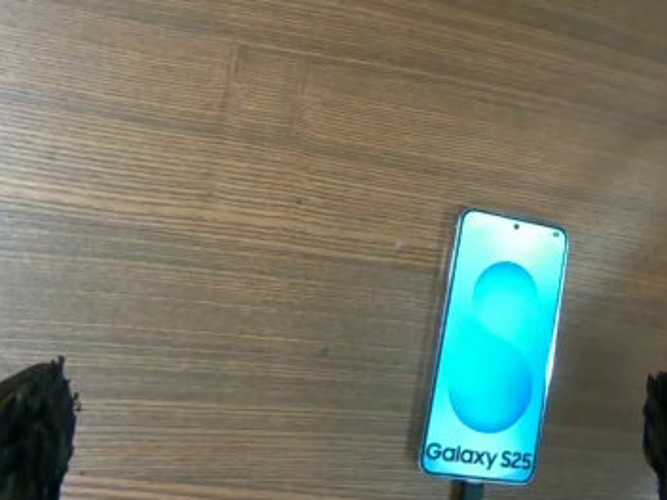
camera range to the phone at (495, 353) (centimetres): 34.3
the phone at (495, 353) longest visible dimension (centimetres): 14.5
